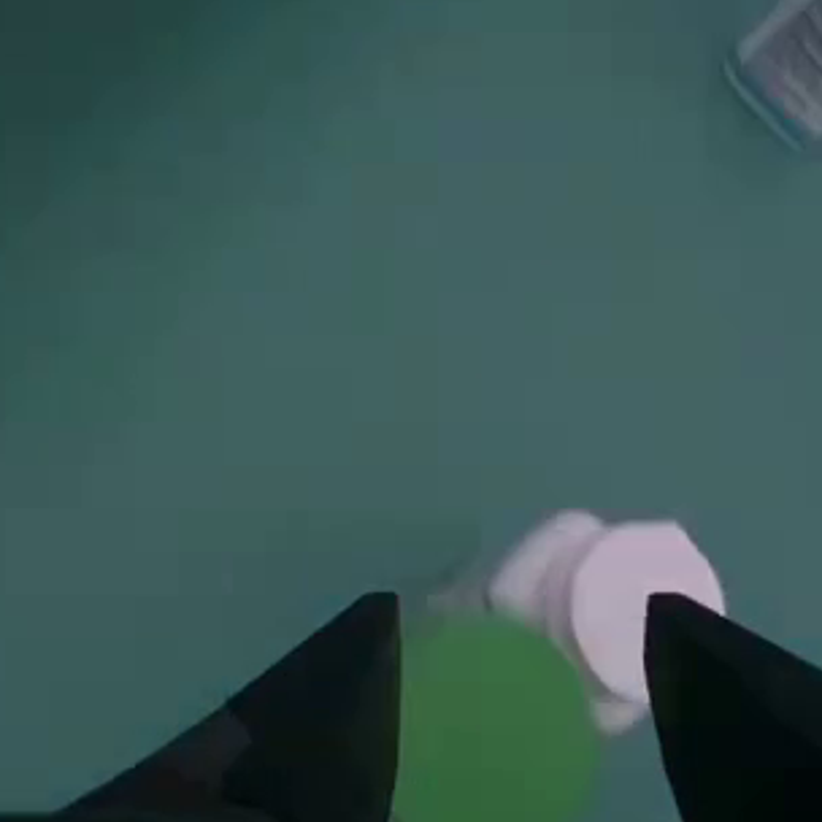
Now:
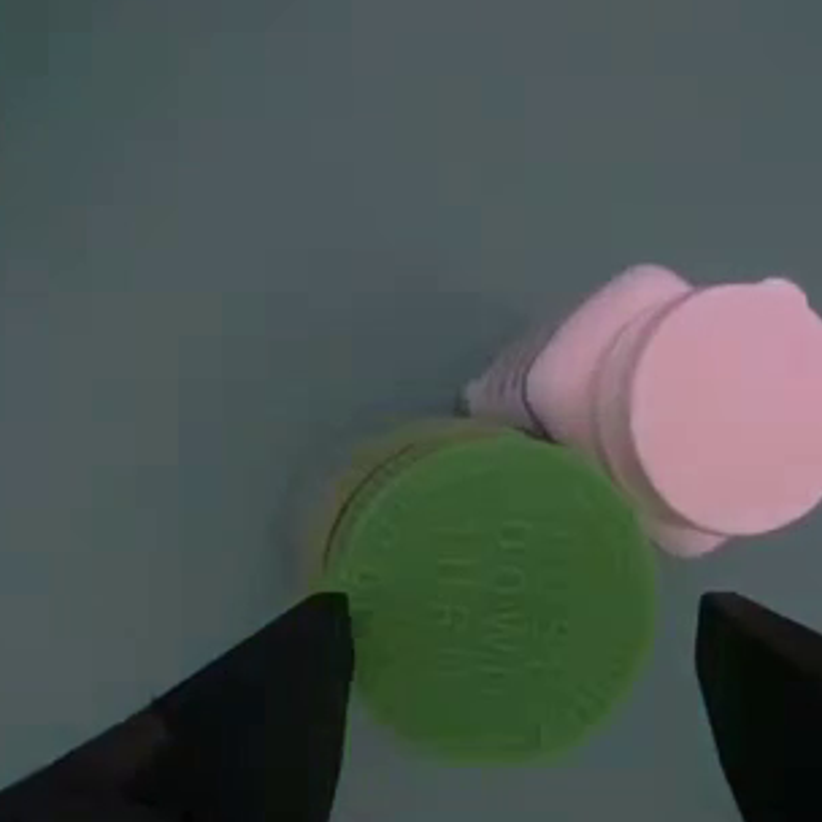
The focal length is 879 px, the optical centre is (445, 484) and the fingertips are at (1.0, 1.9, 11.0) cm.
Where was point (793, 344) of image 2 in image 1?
[680, 565]
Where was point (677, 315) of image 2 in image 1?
[598, 547]
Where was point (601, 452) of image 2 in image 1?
[550, 641]
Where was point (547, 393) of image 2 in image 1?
[506, 599]
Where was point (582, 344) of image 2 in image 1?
[531, 566]
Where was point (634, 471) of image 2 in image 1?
[576, 656]
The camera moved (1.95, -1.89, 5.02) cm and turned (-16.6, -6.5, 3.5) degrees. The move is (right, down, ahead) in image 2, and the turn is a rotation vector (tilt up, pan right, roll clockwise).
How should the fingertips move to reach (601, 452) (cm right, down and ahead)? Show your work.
In image 1: (550, 641)
Lens distortion: small
Without the rotation = (550, 641) rotated by (16.6, 6.5, -3.5) degrees = (654, 375)
Shift in y = 375 - 452 = -77 px
Pixels from centre = 375 - 484 = -109 px
Depth = (focal length * move down - pixels from centre * move ahead) / shift = (879 * (-1.89) - (-109) * 5.02) / (-77) = (-1661.31 - (-547.18)) / (-77) = -1114.13 / (-77) = 14.5 cm
Right of the camera = (x - centre x) * depth / focal length = (601 - 445) * 14.5 / 879 = 2.6 cm
Down from the camera = (y - centre y) * depth / focal length = (452 - 484) * 14.5 / 879 = -0.5 cm
Offset = (right, down, depth) - fingertips = (2.6, -0.5, 14.5) - (1.0, 1.9, 11.0) = (1.6, -2.4, 3.5) cm
Between the fingers? no
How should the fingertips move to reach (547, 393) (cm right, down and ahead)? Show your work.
In image 1: (506, 599)
Lens distortion: small
Without the rotation = (506, 599) rotated by (16.6, 6.5, -3.5) degrees = (608, 335)
Shift in x = 608 - 547 = 61 px
Pixels from centre = 608 - 445 = 163 px
Depth = (focal length * move right - pixels from centre * move ahead) / shift = (879 * 1.95 - 163 * 5.02) / 61 = (1714.05 - 818.26) / 61 = 895.79 / 61 = 14.7 cm
Right of the camera = (x - centre x) * depth / focal length = (547 - 445) * 14.7 / 879 = 1.7 cm
Down from the camera = (y - centre y) * depth / focal length = (393 - 484) * 14.7 / 879 = -1.5 cm
Offset = (right, down, depth) - fingertips = (1.7, -1.5, 14.7) - (1.0, 1.9, 11.0) = (0.7, -3.4, 3.7) cm
Between the fingers? no
